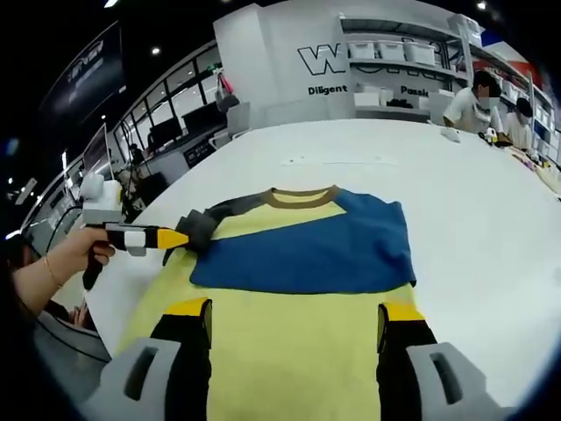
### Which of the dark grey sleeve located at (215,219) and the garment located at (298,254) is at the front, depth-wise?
It's the garment.

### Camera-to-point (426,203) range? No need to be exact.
The camera is 0.25m from point (426,203).

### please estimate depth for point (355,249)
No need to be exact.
Around 0.22m.

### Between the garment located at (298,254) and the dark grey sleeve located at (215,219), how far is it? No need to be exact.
Around 0.17m, point to point.

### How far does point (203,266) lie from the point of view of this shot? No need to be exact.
0.24m or so.

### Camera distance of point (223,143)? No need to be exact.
Roughly 2.12m from the viewpoint.

